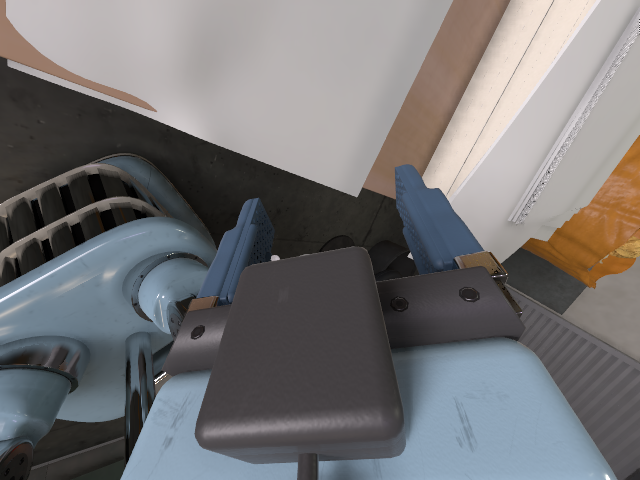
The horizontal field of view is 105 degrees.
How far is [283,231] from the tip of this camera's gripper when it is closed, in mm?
1187

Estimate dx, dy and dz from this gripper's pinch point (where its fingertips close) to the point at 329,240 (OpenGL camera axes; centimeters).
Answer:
(5.4, -2.7, -139.7)

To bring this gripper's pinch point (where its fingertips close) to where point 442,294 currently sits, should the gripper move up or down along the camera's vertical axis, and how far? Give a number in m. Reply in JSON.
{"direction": "down", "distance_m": 0.039}

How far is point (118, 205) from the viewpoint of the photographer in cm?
60.7

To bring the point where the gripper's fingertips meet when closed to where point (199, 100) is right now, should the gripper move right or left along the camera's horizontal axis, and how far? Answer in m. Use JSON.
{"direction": "left", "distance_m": 0.122}

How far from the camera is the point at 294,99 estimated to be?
289mm

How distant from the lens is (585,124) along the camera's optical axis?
34.0 cm

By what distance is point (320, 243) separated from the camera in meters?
1.528

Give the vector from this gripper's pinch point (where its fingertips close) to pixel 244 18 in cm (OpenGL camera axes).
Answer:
(-7.5, 17.9, -7.1)

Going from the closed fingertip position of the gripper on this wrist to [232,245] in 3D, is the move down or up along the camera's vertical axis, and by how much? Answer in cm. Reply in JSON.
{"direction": "down", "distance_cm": 2.7}

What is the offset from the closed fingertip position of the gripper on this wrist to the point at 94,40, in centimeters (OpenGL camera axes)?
(-17.5, 12.6, -2.9)

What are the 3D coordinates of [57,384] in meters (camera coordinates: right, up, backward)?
(-0.486, -0.267, -0.457)

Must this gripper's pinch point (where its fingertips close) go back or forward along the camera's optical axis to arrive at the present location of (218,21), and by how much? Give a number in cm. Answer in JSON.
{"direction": "forward", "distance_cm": 6.0}

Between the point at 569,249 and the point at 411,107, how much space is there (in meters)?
1.331

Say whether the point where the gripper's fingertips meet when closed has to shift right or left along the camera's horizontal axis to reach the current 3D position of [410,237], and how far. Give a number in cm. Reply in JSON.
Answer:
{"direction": "right", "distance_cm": 4.1}

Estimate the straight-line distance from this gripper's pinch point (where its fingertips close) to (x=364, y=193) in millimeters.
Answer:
1420

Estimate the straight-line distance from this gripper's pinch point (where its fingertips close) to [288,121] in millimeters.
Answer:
189

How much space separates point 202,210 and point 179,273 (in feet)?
2.087

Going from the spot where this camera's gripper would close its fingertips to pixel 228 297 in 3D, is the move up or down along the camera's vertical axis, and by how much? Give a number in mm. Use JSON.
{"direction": "down", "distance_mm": 47}

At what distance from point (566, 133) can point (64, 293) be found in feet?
2.835
